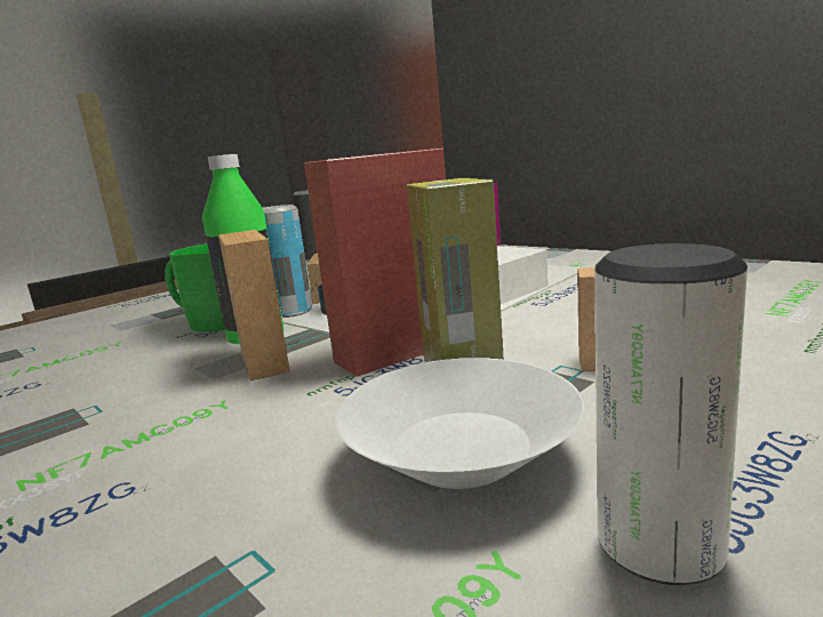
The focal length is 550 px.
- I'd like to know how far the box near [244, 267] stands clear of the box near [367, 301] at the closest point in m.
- ~0.04 meters
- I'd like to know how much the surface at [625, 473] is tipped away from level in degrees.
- ~90 deg
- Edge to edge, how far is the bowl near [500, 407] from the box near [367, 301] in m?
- ~0.09 meters
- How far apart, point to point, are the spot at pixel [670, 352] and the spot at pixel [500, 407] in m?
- ~0.18 meters
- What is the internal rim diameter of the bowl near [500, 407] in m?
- ~0.14 meters
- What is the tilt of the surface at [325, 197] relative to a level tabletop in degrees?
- ~90 deg
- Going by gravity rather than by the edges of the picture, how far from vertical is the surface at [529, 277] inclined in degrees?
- ~0 deg
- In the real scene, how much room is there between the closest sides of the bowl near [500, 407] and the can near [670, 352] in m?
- ~0.02 meters
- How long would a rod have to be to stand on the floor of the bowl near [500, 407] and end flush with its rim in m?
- ~0.03 meters
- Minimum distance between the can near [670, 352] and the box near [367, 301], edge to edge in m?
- ~0.25 meters
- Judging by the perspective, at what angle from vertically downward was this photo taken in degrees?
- ~74 deg
